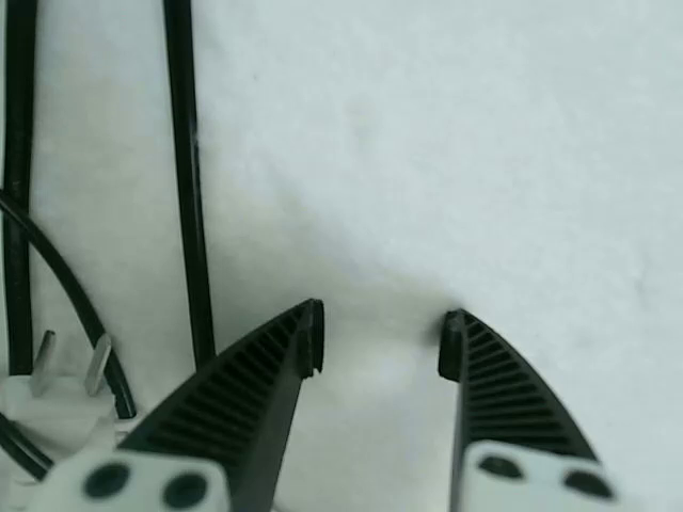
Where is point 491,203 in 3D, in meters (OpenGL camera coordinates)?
(0.039, 0.015, -0.133)

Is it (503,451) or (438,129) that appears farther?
(438,129)

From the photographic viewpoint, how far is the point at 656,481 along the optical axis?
0.168 m

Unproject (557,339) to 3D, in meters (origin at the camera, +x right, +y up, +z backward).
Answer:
(0.062, -0.025, -0.147)

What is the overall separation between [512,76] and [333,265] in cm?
6.9

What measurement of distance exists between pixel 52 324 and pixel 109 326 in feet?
0.051

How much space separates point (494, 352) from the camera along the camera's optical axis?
10.5cm

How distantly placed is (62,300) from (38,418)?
34 mm

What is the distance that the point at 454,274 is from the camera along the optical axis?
14.0cm

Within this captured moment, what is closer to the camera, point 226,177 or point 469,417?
point 469,417

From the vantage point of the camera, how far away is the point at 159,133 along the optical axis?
125 millimetres

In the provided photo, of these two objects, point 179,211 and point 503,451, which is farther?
point 179,211

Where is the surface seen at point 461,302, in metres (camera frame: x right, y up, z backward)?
(0.032, -0.014, -0.142)

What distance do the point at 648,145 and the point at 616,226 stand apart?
23mm

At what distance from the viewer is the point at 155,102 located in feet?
0.402

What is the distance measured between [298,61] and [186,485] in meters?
0.098

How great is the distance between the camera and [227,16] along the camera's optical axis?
4.66 inches

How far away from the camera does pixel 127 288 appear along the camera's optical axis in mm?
140

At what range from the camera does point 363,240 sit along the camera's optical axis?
0.449 ft

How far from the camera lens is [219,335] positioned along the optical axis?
14.9 cm

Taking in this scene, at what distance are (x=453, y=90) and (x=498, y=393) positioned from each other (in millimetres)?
76
